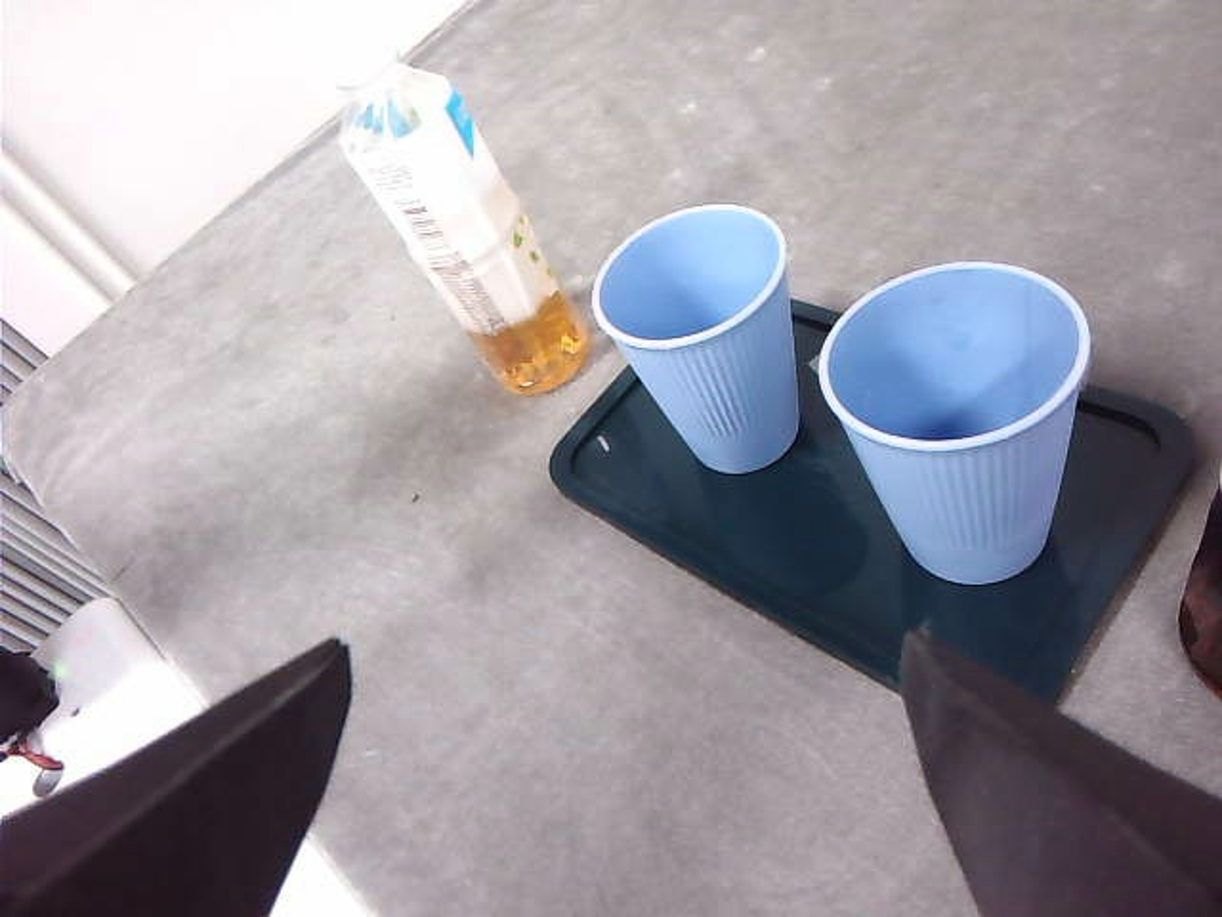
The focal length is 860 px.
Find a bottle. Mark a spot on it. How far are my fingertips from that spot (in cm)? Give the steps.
Where the fingertips would meet: at (633, 662), depth ~ 12.3 cm
Bottle: at (413, 144), depth ~ 38.3 cm
Forward = object depth - fingertip depth = 38.3 - 12.3 = 26.0 cm
Right of the fingertips ~ -9.5 cm
Down from the fingertips ~ -16.8 cm
Distance = sqrt(forward**2 + right**2 + down**2) = sqrt(26.0**2 + (-9.5)**2 + (-16.8)**2) = 32.4 cm
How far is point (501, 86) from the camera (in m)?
0.778
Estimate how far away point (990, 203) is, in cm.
47.4
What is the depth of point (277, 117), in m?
0.849
